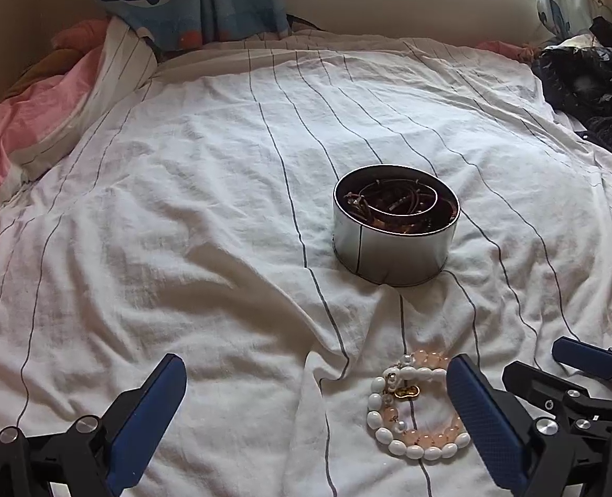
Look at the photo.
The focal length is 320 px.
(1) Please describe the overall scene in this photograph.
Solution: A rumpled white cloth with thin dark stripes covers a broad, bed-like surface. An open silver-coloured round container with dark contents rests on it, and white and peach beaded jewellery lies nearer the camera between dark blue and black gripper parts. Pink fabric is visible at the left, blue patterned fabric at the top, and a dark, shiny item at the upper right.
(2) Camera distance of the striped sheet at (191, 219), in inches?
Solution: Approx. 9.3 in
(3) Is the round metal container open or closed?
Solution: Open
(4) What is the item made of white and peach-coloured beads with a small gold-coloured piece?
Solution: Beaded jewellery, such as bracelets
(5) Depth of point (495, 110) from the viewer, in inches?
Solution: Approx. 21.3 in
